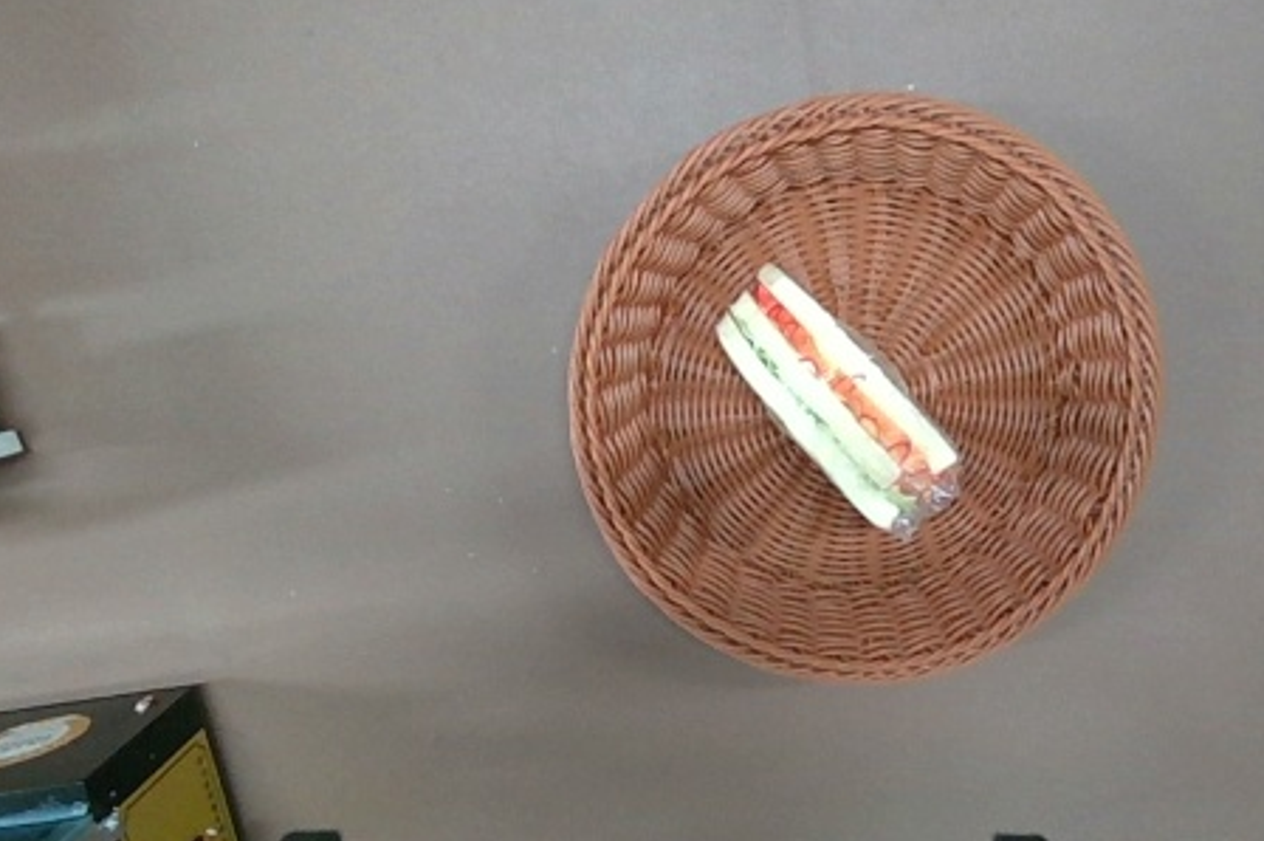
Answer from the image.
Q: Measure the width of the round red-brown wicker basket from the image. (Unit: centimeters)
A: About 29.1 cm across.
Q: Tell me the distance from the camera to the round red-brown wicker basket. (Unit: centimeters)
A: The round red-brown wicker basket sits about 57.8 cm away.
